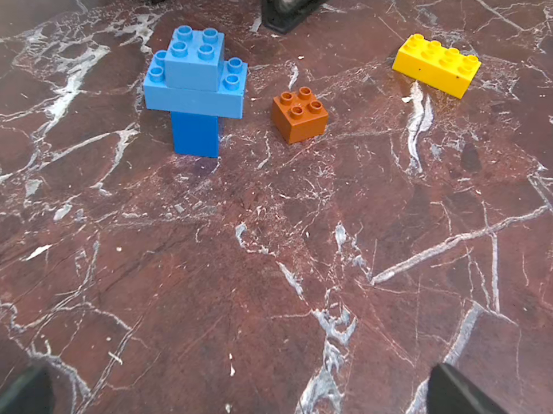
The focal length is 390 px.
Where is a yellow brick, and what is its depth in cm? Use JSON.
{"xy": [435, 64], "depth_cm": 33.3}
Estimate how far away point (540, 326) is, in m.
0.213
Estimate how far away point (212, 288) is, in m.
0.220
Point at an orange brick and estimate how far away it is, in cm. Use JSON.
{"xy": [300, 114], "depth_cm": 28.2}
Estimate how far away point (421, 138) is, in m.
0.303
